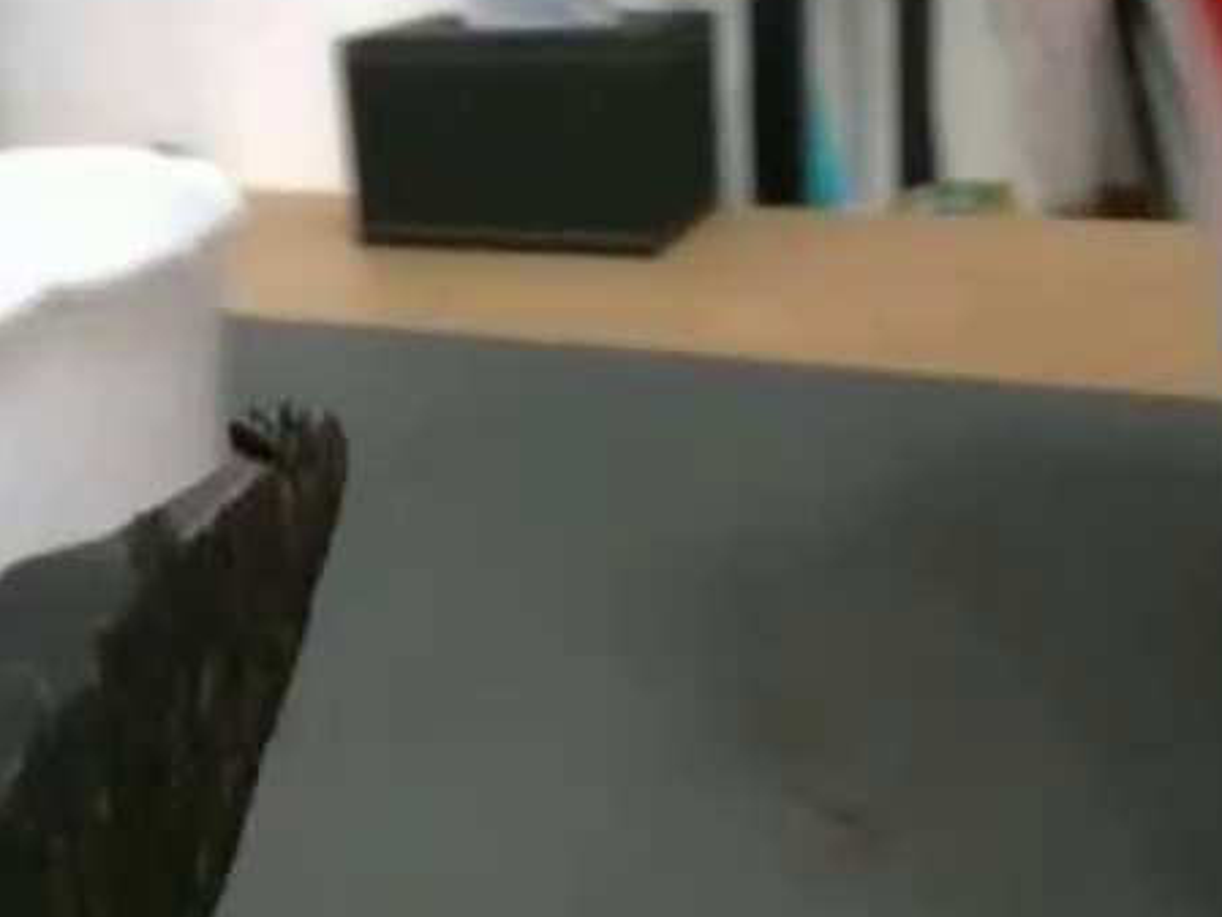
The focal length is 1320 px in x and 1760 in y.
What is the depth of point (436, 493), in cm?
49.9
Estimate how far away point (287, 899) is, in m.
0.316
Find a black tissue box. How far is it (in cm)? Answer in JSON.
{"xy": [496, 137], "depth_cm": 76.8}
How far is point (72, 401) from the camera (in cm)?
35.7
